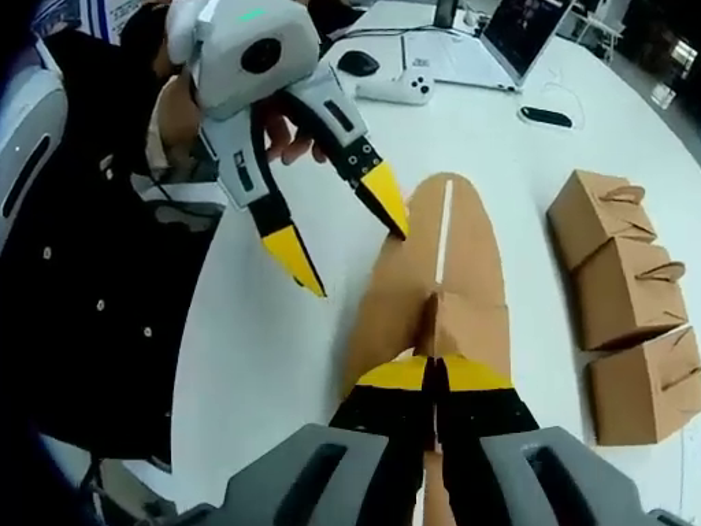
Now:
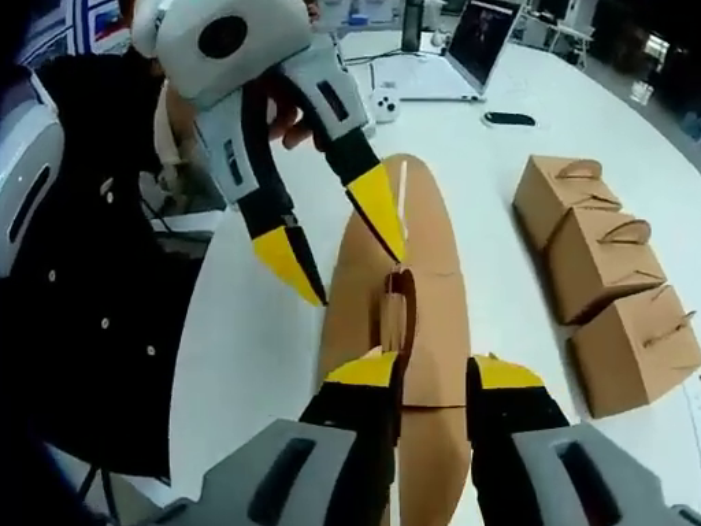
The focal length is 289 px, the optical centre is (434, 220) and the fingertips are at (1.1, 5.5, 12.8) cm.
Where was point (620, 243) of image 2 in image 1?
[655, 279]
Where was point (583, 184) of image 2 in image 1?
[625, 209]
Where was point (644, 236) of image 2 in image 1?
[676, 275]
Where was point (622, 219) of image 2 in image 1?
[660, 258]
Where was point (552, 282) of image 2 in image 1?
[579, 305]
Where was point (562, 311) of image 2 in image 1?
[585, 337]
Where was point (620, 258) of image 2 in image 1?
[653, 296]
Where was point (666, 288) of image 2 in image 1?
[687, 331]
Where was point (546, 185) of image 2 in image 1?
[590, 207]
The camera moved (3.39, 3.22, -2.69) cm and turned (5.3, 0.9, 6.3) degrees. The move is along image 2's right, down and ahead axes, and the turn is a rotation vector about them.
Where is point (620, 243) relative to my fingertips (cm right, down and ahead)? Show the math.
In image 1: (655, 279)
Lens distortion: too large to triangulate
Depth by eye ≈ 24.3 cm
Right of the camera ≈ 18.5 cm
Down from the camera ≈ 2.2 cm
From the fingertips = (right, down, depth) - fingertips = (18.5, 2.2, 24.3) - (1.1, 5.5, 12.8) = (17.4, -3.3, 11.5) cm
Would the fingertips close on that exact spot? no
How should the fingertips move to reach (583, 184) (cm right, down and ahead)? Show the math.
In image 1: (625, 209)
Lens distortion: too large to triangulate
Depth by eye ≈ 30.5 cm
Right of the camera ≈ 17.5 cm
Down from the camera ≈ -4.3 cm
From the fingertips = (right, down, depth) - fingertips = (17.5, -4.3, 30.5) - (1.1, 5.5, 12.8) = (16.4, -9.8, 17.7) cm
Would the fingertips close on that exact spot? no
